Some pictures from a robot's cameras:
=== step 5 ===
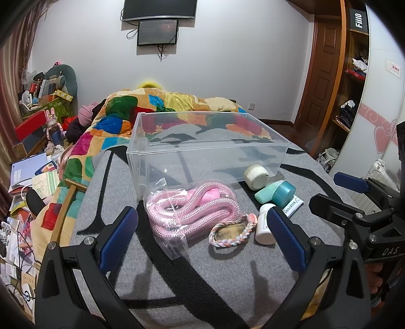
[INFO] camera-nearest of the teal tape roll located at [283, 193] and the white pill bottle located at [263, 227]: white pill bottle
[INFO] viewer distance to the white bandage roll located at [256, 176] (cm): 22.2
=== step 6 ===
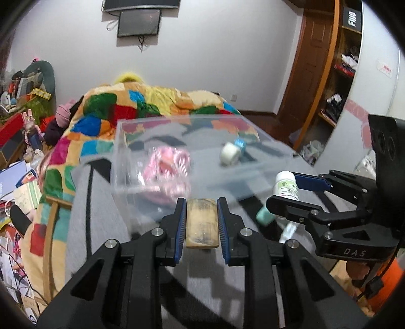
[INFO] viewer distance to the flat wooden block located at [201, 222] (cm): 10.4
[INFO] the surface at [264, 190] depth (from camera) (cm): 25.3
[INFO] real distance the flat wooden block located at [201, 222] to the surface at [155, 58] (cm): 167.4
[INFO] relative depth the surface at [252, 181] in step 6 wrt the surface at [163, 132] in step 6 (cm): -6.4
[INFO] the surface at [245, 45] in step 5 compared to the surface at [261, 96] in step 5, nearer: surface at [245, 45] in step 5
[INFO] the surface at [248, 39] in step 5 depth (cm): 133.9
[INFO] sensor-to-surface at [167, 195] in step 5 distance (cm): 18.5
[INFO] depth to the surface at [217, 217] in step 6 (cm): 10.8
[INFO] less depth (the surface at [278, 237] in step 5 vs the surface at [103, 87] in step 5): surface at [278, 237] in step 5
